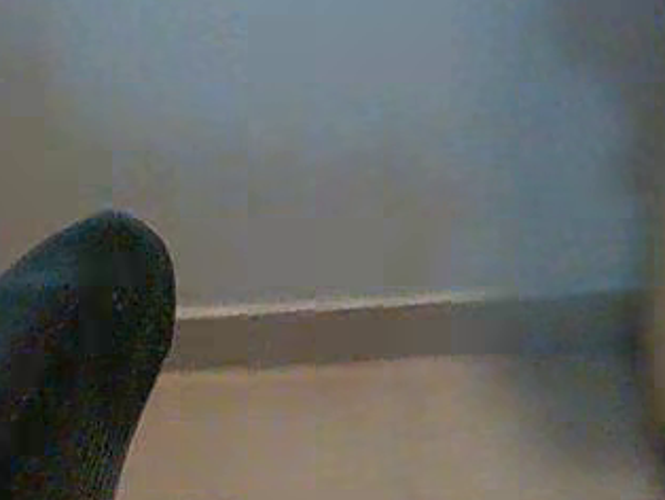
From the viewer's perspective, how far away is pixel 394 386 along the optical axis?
0.90 m

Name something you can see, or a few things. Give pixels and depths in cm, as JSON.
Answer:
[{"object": "skirting board", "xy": [384, 323], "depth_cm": 88.5}]

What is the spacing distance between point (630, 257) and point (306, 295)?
31.8 centimetres

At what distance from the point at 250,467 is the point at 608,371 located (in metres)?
0.37

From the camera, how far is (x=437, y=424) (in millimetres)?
864

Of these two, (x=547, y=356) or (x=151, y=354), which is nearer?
(x=151, y=354)

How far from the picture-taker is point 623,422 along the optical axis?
0.83 m

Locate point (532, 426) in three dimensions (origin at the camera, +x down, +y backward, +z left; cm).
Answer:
(17.2, -84.6, -19.6)

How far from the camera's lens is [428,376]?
2.958 feet

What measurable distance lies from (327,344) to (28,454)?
85.3cm

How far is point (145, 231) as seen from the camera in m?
0.10

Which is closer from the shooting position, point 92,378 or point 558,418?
point 92,378

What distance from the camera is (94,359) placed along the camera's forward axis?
0.262 ft

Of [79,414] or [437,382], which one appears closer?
[79,414]

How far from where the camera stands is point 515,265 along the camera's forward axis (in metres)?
0.82

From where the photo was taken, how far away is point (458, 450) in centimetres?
84.8

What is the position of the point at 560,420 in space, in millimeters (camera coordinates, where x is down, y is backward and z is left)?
(167, -845, -223)

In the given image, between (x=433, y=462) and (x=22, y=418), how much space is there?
810mm
